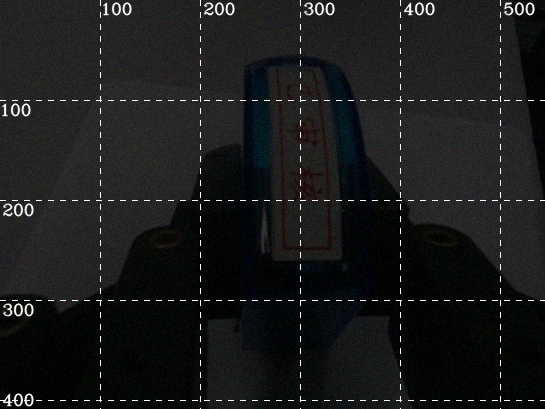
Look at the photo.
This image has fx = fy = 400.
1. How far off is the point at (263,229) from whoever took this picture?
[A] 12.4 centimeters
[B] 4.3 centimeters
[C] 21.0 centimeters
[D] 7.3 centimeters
D
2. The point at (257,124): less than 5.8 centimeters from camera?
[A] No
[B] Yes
A
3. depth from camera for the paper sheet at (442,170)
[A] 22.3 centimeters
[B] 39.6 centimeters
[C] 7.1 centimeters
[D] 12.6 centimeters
D
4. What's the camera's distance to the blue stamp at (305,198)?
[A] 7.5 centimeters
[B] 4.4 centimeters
A
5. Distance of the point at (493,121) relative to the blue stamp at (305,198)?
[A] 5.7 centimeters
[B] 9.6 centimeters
B
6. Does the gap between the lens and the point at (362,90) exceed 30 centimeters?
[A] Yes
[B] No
B
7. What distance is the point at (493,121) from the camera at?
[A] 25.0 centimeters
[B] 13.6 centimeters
B
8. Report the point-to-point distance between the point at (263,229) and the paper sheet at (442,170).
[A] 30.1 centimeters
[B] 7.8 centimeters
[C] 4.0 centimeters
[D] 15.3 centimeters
B
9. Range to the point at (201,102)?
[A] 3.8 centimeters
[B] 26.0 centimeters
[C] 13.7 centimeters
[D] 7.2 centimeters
C
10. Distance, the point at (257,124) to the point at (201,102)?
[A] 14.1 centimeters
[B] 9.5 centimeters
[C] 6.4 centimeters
C
